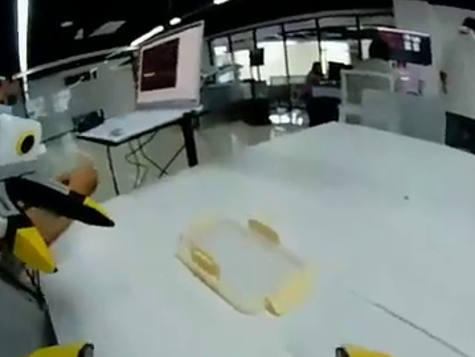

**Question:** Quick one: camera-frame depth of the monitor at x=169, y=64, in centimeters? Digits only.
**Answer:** 77.0

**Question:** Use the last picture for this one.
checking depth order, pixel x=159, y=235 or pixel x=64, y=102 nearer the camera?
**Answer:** pixel x=159, y=235

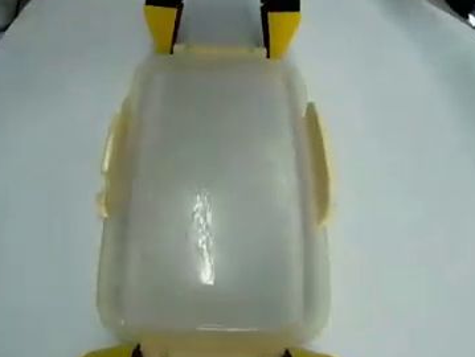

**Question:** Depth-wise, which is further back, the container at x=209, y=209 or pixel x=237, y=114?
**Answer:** pixel x=237, y=114

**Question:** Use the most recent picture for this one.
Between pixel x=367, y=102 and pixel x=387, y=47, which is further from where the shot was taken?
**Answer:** pixel x=387, y=47

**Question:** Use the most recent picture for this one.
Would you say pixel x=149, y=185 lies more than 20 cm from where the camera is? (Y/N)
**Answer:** N

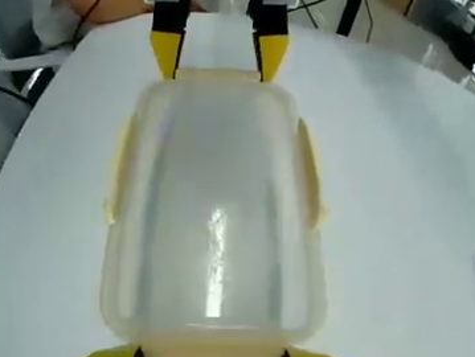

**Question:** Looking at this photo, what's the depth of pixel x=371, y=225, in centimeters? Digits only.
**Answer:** 25.2

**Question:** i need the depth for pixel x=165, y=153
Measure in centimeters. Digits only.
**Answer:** 21.3

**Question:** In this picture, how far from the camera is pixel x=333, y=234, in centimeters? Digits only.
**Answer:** 24.0

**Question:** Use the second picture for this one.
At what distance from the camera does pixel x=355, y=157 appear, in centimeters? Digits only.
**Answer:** 16.3

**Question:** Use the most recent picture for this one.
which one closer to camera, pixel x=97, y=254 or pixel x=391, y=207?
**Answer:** pixel x=97, y=254

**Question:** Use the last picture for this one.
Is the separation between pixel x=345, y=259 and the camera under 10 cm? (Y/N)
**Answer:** N

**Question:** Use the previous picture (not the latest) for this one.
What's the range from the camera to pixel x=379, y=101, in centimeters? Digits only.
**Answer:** 19.1

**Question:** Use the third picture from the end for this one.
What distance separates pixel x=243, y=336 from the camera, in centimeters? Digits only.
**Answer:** 23.9

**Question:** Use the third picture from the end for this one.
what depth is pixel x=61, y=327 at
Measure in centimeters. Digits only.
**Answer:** 24.9

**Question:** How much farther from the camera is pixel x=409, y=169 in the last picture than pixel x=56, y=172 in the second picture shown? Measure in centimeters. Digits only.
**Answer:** 16.6

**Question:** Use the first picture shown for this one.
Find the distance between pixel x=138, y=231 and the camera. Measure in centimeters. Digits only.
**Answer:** 44.5

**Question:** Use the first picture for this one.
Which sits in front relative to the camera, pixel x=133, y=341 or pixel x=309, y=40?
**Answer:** pixel x=133, y=341

